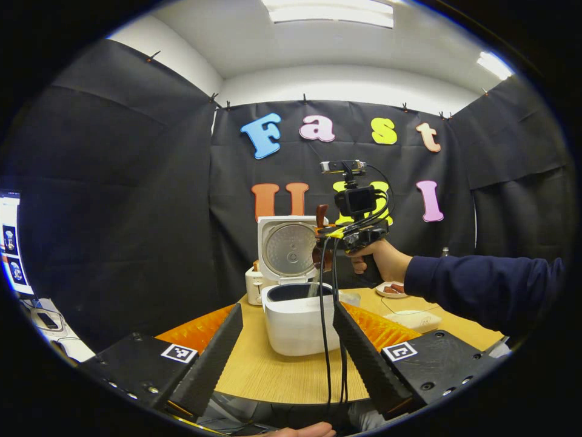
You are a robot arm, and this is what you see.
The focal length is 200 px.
Order the white rice cooker and pixel [256, 328] by distance to the camera: which is closest?

The white rice cooker

